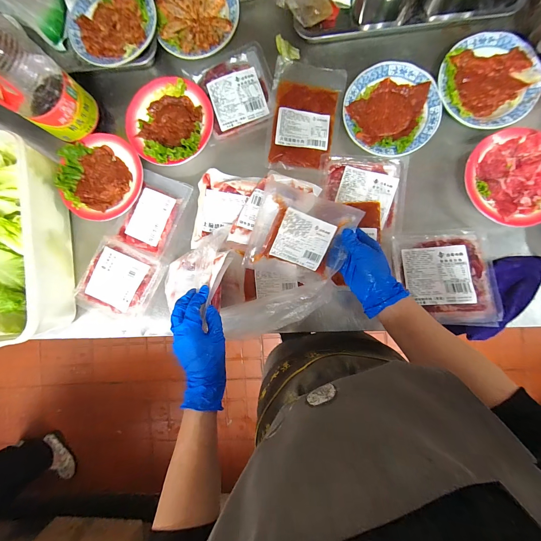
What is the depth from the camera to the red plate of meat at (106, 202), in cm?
50.2
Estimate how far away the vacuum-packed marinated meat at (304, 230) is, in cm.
40.4
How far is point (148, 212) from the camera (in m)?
0.502
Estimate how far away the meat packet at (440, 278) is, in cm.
44.3
